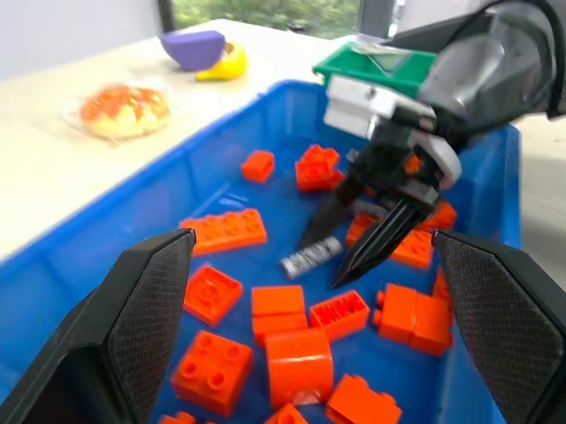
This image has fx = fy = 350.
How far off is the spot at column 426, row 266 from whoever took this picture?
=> 245 mm.
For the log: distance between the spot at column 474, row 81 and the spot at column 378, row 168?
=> 77 mm.
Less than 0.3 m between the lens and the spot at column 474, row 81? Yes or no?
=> Yes.
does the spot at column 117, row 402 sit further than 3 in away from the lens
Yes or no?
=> No.
